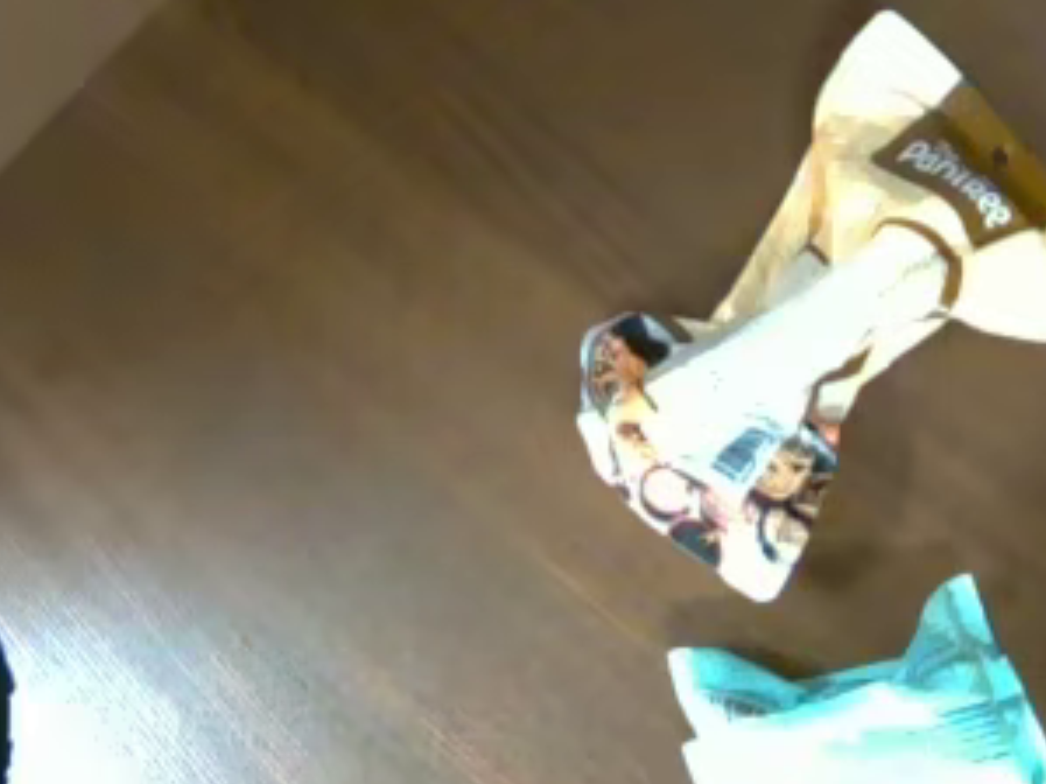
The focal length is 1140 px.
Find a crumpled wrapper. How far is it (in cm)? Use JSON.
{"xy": [837, 341], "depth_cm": 43.3}
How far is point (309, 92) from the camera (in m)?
0.556
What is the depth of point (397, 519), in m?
0.465
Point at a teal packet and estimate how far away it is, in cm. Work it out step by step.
Pixel: (872, 743)
Edges: (693, 782), (1031, 695)
Size in pixels = sqrt((1031 - 693)**2 + (782 - 695)**2) = 349 px
Real size ~ 11.8 cm
Depth = focal length * real size / size in pixels = 1140 * 11.8 / 349 = 38.5 cm
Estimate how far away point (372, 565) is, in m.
0.459
